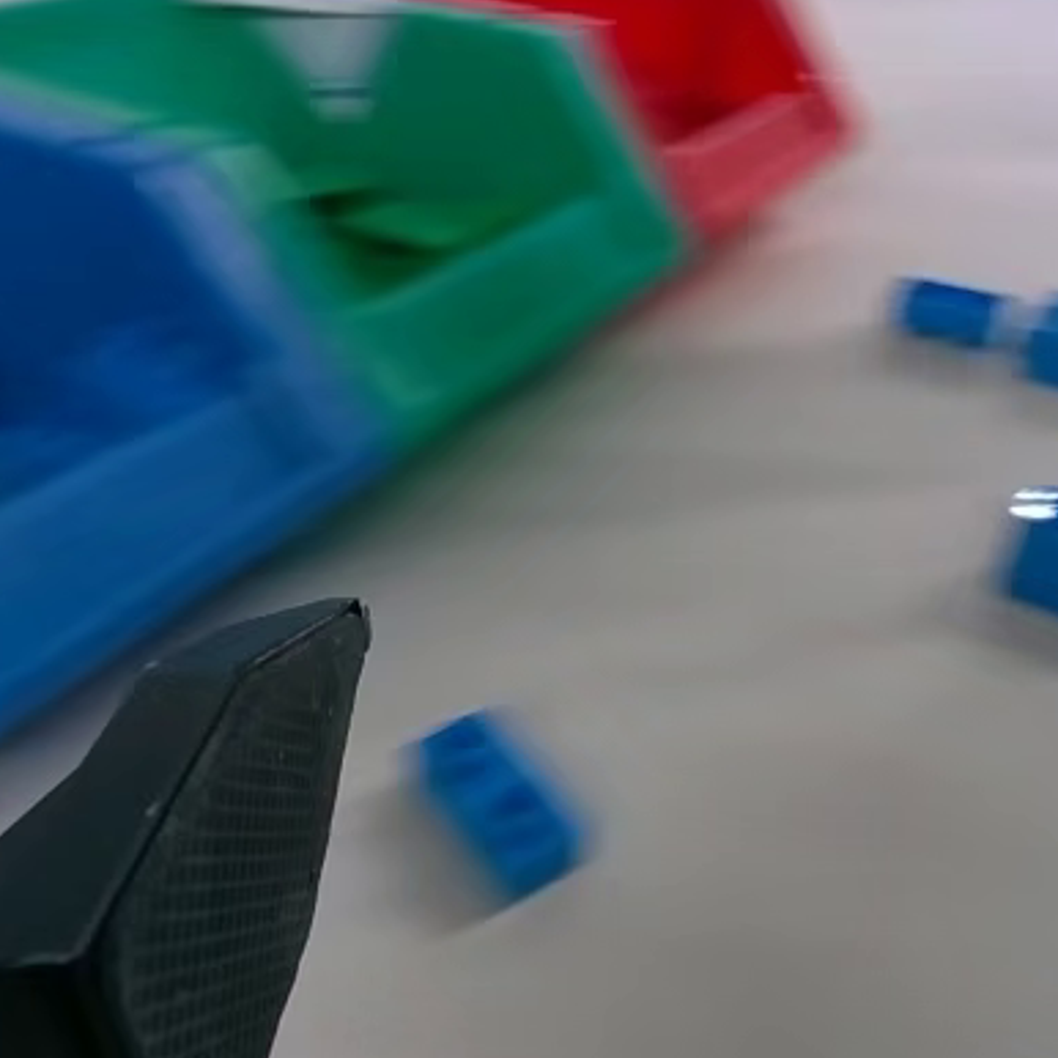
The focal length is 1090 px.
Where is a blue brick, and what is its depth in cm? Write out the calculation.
Location: (505, 807)
Edges: (442, 730), (559, 875)
Size in the image = sqrt((559 - 442)**2 + (875 - 730)**2) = 186 px
Real size ~ 3.2 cm
Depth = focal length * real size / size in the image = 1090 * 3.2 / 186 = 18.8 cm
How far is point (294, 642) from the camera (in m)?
0.083
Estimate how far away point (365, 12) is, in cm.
31.3
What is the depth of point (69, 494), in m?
0.173
